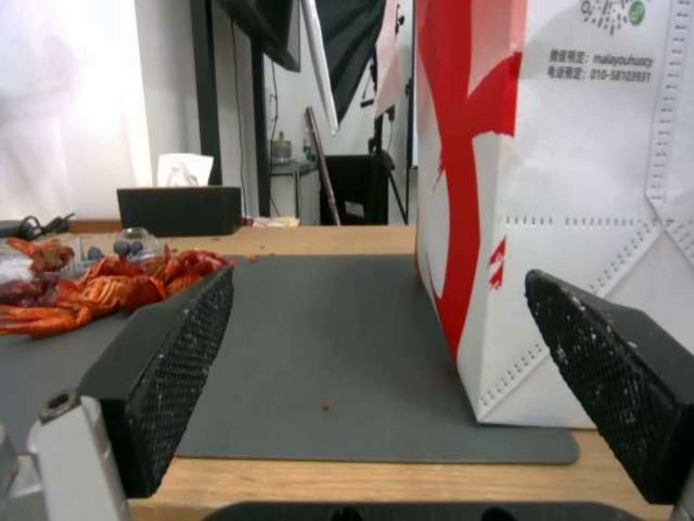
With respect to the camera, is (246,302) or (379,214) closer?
(246,302)

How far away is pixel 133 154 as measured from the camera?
0.787 metres

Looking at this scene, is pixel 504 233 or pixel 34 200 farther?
pixel 34 200

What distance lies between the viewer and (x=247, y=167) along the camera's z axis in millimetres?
1335

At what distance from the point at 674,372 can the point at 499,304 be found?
12.0 centimetres

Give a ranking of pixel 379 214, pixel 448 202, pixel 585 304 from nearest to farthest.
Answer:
1. pixel 585 304
2. pixel 448 202
3. pixel 379 214

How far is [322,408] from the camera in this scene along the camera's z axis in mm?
232

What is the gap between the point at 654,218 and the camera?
0.599ft

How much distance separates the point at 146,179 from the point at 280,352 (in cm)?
69.5

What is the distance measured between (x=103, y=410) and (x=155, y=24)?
980 millimetres

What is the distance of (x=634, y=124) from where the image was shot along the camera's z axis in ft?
0.579

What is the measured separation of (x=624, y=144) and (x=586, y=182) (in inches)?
0.88

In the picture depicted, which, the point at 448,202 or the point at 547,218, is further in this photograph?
the point at 448,202

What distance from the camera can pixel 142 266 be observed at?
425 mm

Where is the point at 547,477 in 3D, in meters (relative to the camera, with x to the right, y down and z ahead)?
(0.101, 0.083, 0.177)

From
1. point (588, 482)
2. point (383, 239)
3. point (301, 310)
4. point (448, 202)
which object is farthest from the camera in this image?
point (383, 239)

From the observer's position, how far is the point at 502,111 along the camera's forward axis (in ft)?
0.590

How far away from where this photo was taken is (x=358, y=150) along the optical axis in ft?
9.003

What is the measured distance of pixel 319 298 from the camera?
0.410 meters

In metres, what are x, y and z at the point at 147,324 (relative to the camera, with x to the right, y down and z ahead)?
(-0.051, 0.012, 0.089)

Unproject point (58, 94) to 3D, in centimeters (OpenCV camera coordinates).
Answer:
(-66.1, -28.4, 79.3)

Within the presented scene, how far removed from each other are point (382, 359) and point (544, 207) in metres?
0.150

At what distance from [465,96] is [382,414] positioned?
0.159 metres
